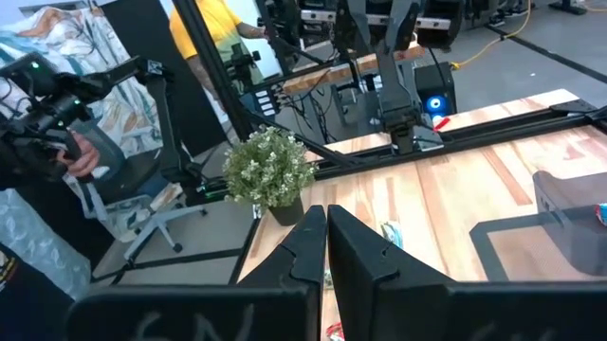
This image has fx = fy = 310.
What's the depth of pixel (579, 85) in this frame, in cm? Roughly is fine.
233 centimeters
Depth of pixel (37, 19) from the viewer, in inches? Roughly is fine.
87 inches
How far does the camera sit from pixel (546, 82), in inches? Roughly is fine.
100 inches
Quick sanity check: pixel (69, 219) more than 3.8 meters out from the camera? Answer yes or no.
no
